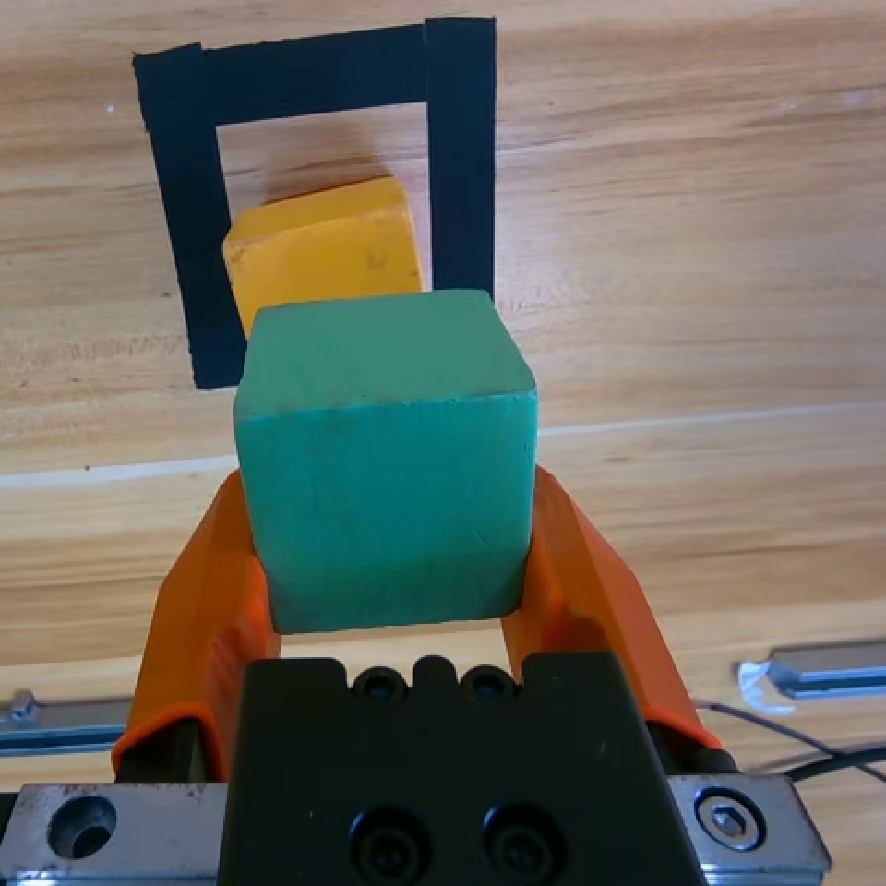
Ignore everything else; how wide is the matte teal-green cube seen at <388, 464> (millimeters)? Roughly is fine. 40 millimeters
What's the range from the camera to the matte teal-green cube seen at <388, 464> (millimeters)? Roughly is fine. 100 millimeters
